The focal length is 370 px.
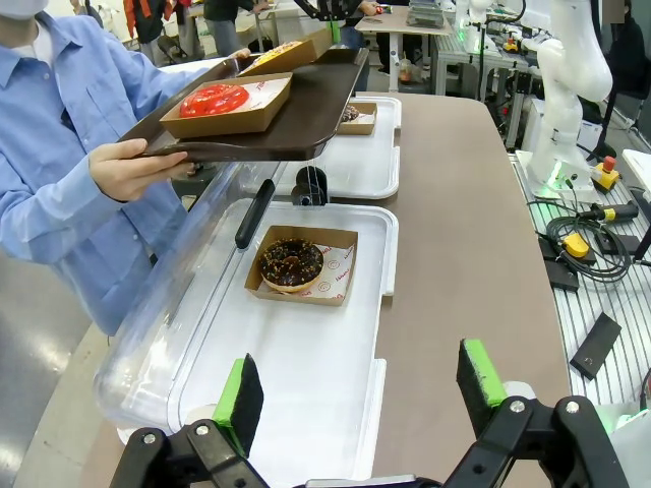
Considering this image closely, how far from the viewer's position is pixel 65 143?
443mm

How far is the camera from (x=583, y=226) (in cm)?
78.6

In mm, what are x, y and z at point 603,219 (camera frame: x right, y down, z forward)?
(766, -88, 779)

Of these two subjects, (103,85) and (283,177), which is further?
(283,177)

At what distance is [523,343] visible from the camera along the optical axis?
465 millimetres

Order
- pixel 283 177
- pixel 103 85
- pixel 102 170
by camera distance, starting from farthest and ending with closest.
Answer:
pixel 283 177, pixel 103 85, pixel 102 170

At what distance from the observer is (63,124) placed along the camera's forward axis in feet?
1.456

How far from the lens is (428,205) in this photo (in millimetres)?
706

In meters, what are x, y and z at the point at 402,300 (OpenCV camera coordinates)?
(0.126, 0.072, 0.537)

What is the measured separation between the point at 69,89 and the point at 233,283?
0.400 m

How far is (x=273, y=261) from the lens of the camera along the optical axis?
546 millimetres

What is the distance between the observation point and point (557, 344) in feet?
1.494

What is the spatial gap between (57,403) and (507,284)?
1697 millimetres

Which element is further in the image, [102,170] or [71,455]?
[71,455]

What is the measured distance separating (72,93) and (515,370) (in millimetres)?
757

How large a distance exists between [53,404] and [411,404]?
156.8cm

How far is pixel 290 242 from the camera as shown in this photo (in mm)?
572
